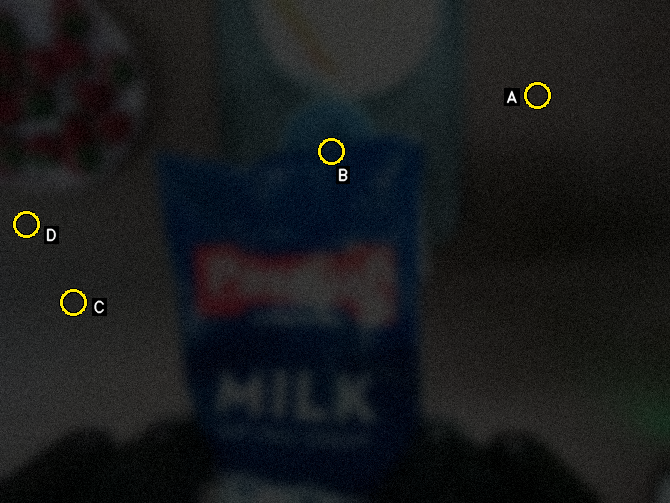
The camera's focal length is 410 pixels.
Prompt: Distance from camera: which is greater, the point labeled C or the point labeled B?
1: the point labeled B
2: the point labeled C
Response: 2

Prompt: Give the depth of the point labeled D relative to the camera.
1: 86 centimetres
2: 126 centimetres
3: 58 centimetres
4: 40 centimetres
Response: 4

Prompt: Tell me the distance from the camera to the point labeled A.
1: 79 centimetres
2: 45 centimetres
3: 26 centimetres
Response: 2

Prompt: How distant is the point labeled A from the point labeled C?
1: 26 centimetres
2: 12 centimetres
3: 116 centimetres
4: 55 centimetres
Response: 4

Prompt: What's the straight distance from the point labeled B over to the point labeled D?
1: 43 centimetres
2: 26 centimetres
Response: 1

